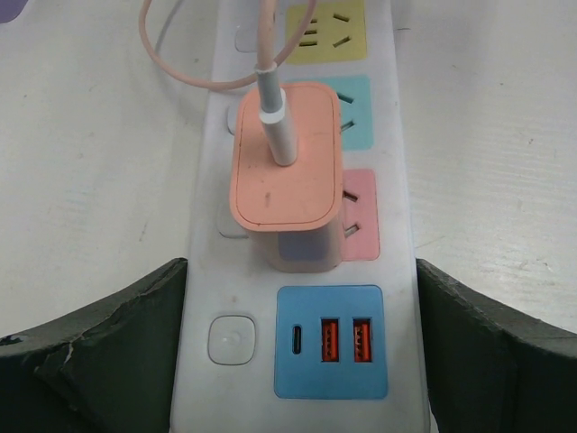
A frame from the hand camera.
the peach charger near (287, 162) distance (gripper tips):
5.5 centimetres.
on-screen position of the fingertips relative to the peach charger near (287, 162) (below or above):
Below.
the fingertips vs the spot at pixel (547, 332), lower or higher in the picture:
Higher.
